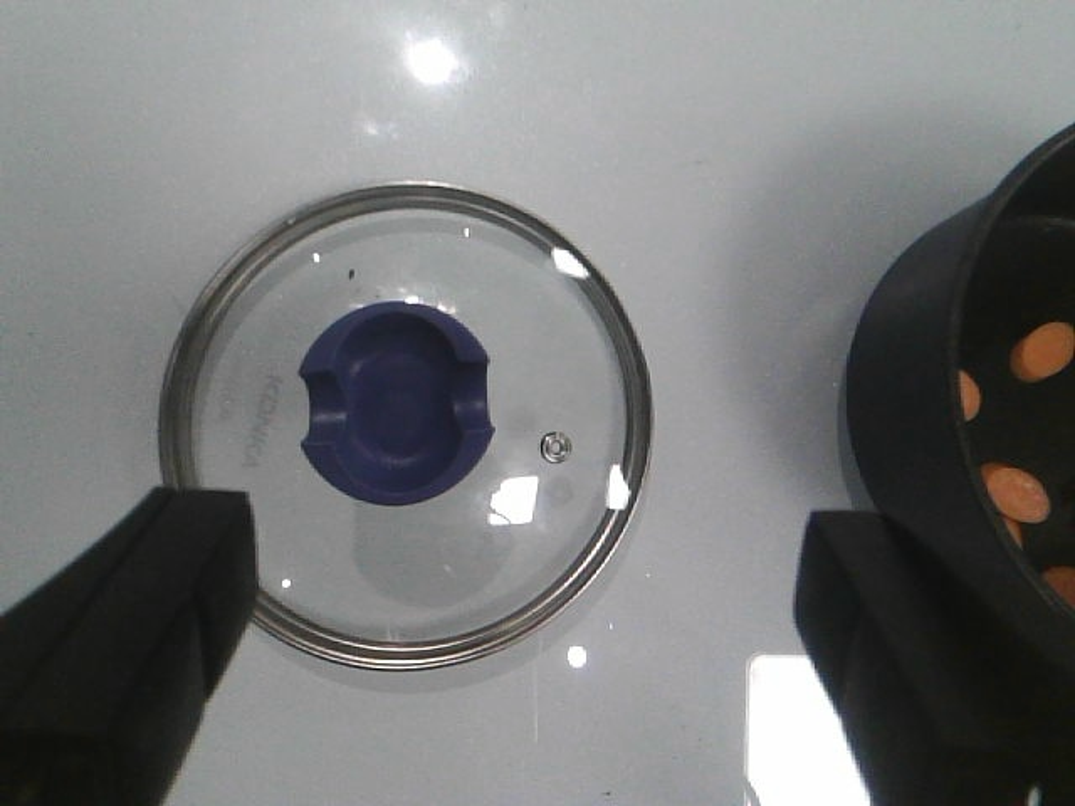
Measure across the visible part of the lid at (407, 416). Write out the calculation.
Actual size ≈ 17.4 cm
Endpoints: (282, 223), (542, 622)
Apparent size = √((542 − 282)² + (622 − 223)²) = 476 px
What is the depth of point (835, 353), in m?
0.31
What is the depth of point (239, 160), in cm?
31.4
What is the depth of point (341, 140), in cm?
31.7
